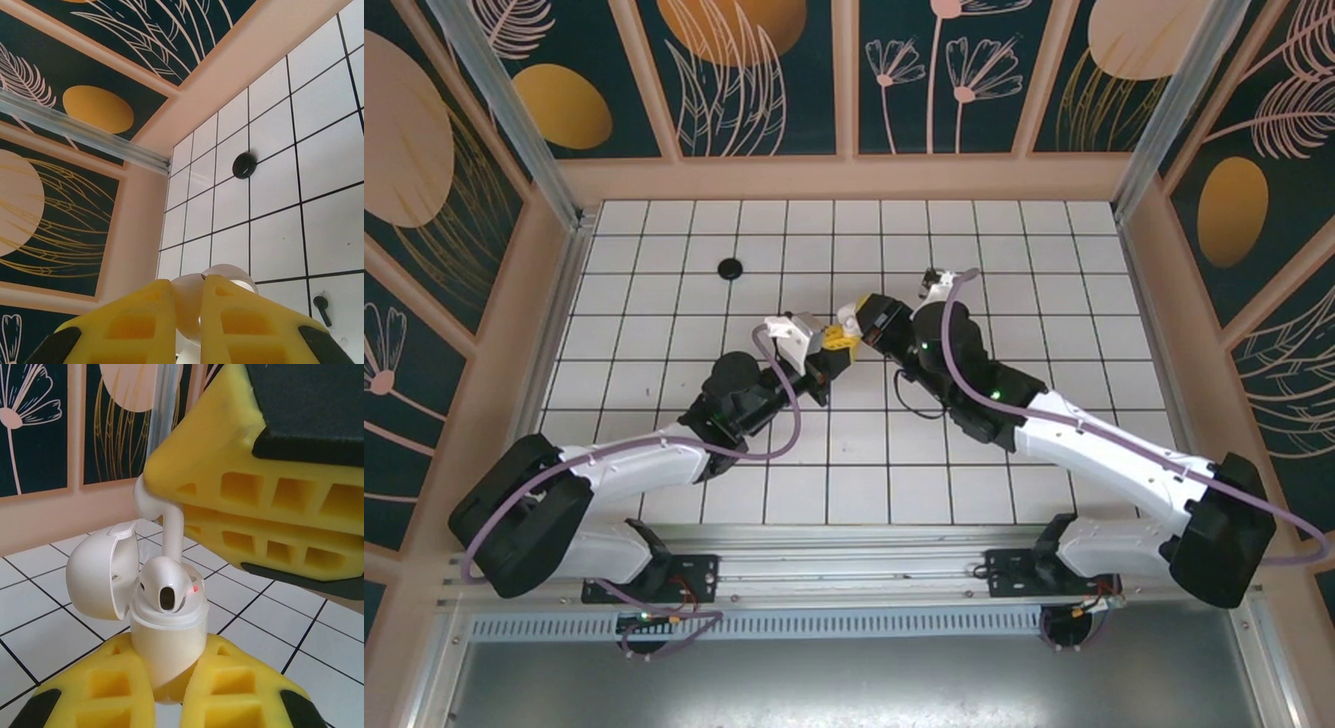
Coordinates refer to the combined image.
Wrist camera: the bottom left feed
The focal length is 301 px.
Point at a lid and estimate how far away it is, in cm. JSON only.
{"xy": [102, 576], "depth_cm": 7.2}
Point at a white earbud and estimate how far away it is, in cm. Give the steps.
Location: (170, 588)
Opposite edges: (145, 564), (182, 602)
Span in pixels = √((182 - 145)² + (602 - 564)²) = 53 px
Real span ≈ 1.3 cm
Depth = focal length × real span / span in pixels = 301 × 1.3 / 53 = 7.4 cm
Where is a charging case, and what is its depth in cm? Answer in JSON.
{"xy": [166, 641], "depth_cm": 7.1}
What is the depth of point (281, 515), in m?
0.075
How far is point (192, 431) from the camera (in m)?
0.079
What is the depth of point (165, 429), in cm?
77.6
